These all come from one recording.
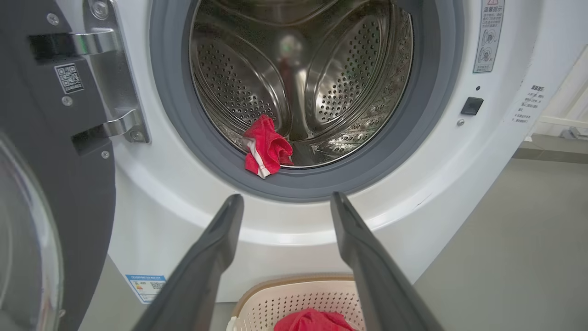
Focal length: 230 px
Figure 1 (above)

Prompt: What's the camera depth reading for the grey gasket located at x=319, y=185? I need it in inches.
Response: 13.5 inches

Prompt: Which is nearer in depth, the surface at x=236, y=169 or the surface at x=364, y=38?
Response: the surface at x=236, y=169

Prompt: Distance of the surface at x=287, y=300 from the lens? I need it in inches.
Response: 17.3 inches

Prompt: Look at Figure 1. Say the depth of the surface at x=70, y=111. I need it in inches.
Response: 6.7 inches

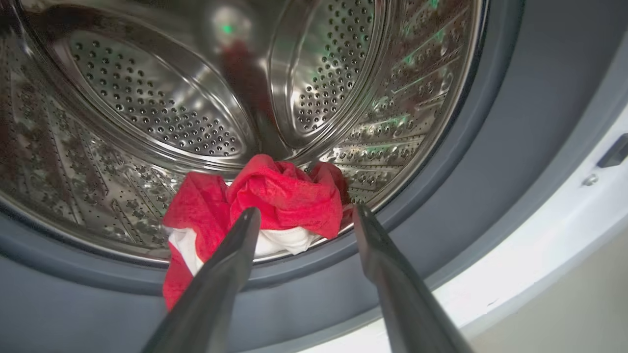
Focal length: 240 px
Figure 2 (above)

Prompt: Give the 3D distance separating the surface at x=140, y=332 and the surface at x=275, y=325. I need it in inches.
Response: 3.7 inches

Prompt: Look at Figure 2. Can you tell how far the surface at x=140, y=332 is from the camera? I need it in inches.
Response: 6.4 inches

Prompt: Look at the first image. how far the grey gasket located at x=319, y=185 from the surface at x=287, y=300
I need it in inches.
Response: 10.1 inches

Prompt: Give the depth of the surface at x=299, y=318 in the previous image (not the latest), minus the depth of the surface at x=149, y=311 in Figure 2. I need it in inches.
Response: 7.7 inches

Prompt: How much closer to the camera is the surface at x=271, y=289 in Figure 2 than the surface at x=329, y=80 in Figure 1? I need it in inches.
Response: 14.8 inches

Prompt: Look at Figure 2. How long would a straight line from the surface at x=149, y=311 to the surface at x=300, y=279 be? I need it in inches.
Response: 4.6 inches

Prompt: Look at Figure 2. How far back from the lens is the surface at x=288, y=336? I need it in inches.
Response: 6.8 inches

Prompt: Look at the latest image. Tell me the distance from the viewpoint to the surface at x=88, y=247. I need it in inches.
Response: 7.0 inches

